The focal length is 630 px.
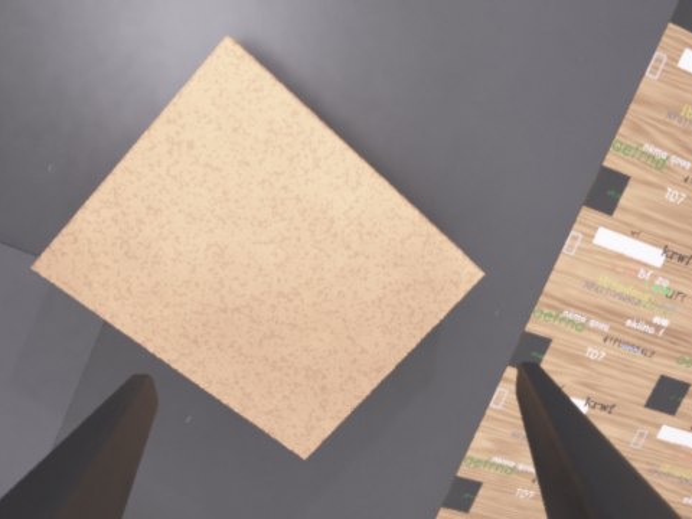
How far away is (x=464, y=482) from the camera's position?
3.490ft

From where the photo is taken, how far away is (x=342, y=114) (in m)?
0.254

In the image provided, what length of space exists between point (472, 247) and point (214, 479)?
0.161 metres

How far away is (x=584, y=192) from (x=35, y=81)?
8.94 inches

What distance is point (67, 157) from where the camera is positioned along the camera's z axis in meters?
0.247

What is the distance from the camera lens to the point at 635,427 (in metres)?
1.071

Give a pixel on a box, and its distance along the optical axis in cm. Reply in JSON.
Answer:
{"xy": [260, 254], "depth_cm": 21.9}

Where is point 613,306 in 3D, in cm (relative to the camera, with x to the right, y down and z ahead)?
(43.0, 7.5, 99.5)

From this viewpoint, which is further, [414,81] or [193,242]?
[414,81]

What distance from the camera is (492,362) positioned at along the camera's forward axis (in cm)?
29.5

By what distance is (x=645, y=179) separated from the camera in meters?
0.937

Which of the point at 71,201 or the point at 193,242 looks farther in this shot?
the point at 71,201

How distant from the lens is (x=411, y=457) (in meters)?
0.306

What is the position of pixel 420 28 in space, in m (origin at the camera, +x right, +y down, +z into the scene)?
(0.029, -0.091, 0.247)

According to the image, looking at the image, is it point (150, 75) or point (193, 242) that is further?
point (150, 75)

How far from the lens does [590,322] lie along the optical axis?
99.9cm

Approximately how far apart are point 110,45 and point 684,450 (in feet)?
3.868

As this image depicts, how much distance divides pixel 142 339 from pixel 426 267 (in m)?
0.104
